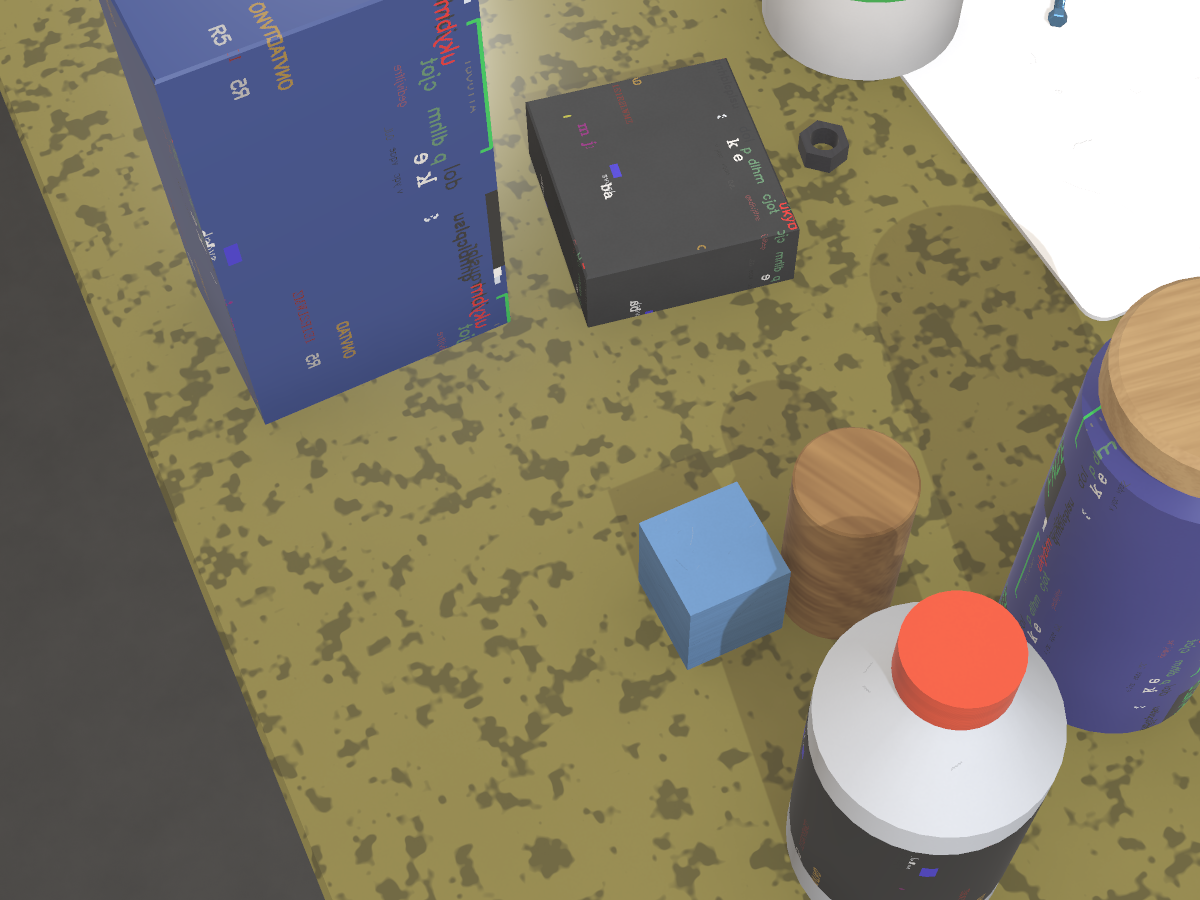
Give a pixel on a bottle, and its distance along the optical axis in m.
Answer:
(923,754), 0.431 m

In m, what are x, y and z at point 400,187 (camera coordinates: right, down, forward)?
(-0.060, -0.079, 0.544)

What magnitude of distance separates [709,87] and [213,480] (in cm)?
22.1

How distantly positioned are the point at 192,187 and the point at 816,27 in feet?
0.87

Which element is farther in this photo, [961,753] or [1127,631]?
[1127,631]

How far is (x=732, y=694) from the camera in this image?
55.5 centimetres

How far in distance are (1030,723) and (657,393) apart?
0.21 m

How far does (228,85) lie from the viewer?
1.572ft

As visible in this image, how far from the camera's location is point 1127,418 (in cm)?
42.7

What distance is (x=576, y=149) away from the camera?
631mm

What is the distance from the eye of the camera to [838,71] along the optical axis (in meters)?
0.68

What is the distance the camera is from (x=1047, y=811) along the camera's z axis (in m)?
0.54

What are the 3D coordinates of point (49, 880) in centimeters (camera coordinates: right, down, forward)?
(-44.4, 34.8, 146.8)

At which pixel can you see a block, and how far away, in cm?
(712, 575), 53.4 cm

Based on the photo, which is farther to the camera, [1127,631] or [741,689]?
[741,689]

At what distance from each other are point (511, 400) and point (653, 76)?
131 millimetres

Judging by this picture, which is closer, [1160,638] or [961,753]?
[961,753]

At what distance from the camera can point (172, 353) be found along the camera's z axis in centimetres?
62.4

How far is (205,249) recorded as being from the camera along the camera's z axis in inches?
21.06
